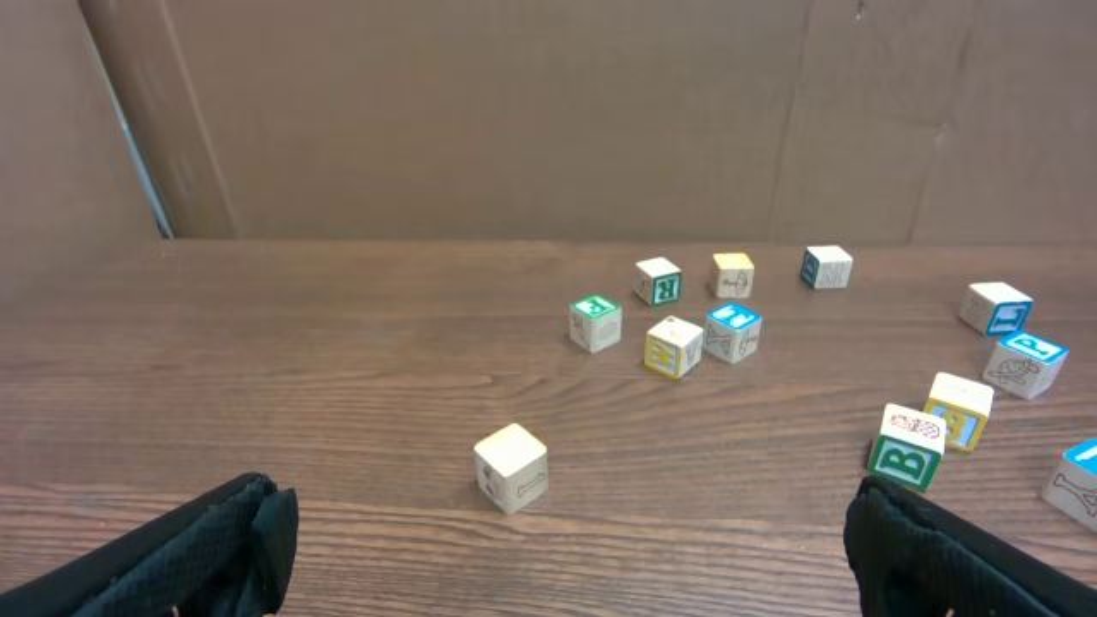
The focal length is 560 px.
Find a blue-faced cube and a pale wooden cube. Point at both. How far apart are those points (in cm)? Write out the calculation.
Blue-faced cube: pixel (1025, 359), depth: about 36.0 cm
Pale wooden cube: pixel (511, 455), depth: about 29.7 cm
Offset in the image plane: about 33.4 cm
Depth offset = 36.0 - 29.7 = 6.3 cm
Distance = sqrt(offset in the image plane^2 + depth offset^2) = sqrt(33.4^2 + 6.3^2) = 34.0 cm
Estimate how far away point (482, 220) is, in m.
0.648
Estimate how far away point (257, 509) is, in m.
0.088
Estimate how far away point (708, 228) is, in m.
0.612
